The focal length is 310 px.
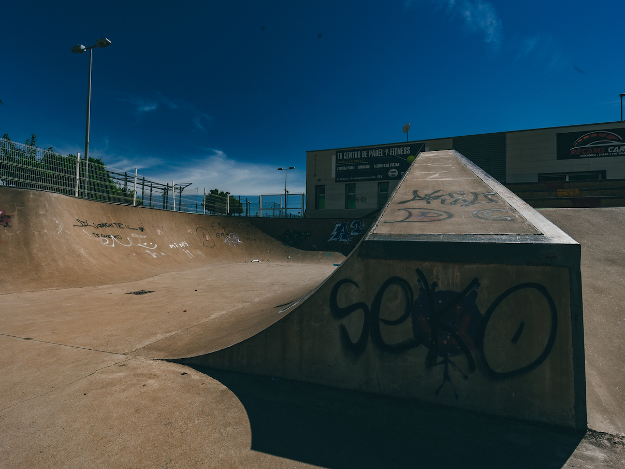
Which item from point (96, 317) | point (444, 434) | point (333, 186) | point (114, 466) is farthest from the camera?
point (333, 186)

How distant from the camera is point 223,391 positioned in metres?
2.76

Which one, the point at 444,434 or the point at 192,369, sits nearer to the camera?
the point at 444,434

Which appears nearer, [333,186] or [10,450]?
[10,450]

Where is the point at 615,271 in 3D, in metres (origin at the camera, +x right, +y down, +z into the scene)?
(3.37, 0.41, 3.70)

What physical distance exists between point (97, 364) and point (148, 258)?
29.6 ft

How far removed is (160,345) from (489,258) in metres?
3.71

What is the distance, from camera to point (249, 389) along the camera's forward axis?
9.23ft

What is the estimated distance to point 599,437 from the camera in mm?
2224

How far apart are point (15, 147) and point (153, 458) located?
11098mm

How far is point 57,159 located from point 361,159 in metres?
19.6

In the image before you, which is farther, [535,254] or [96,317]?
[96,317]

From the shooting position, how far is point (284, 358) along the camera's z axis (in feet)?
9.87

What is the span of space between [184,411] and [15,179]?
34.4 ft

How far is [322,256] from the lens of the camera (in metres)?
16.5

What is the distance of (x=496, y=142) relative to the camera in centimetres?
2194

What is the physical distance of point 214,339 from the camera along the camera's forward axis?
12.6 ft

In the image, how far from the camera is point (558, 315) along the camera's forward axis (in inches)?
89.8

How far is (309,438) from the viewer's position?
7.08ft

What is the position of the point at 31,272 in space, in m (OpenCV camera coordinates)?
(-7.05, 0.96, 7.39)

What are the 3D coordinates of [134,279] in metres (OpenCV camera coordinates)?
(-5.27, 1.32, 8.87)

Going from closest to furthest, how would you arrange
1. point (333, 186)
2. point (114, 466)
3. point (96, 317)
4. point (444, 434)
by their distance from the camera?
point (114, 466) < point (444, 434) < point (96, 317) < point (333, 186)

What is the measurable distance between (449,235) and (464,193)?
1579 millimetres
